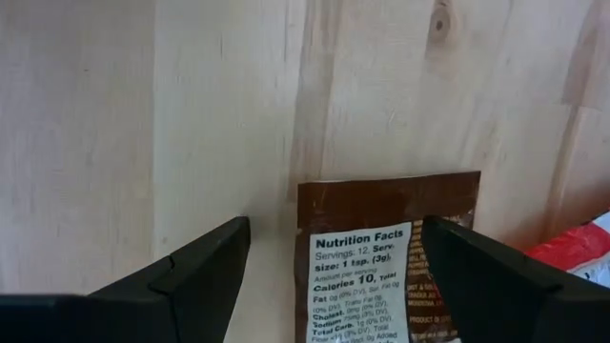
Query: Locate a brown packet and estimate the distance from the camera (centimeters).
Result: <386, 257>, 10.7 centimeters
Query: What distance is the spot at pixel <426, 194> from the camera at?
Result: 10.7 centimeters
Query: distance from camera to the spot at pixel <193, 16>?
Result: 8.2 centimeters
